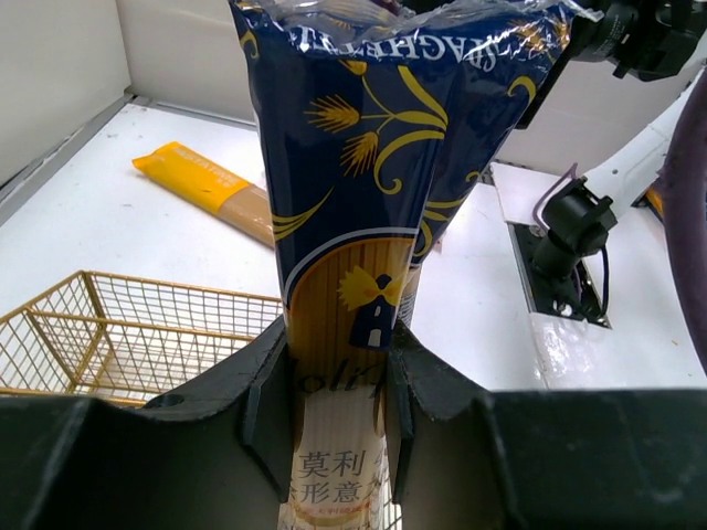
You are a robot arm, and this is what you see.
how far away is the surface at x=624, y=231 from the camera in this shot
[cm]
approx. 81.0 centimeters
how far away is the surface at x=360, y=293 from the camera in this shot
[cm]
approx. 9.9 centimeters
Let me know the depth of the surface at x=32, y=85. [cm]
approx. 58.8 centimeters
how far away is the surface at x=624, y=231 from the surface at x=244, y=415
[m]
approx. 0.914 meters
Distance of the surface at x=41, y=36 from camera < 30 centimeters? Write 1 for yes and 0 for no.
0
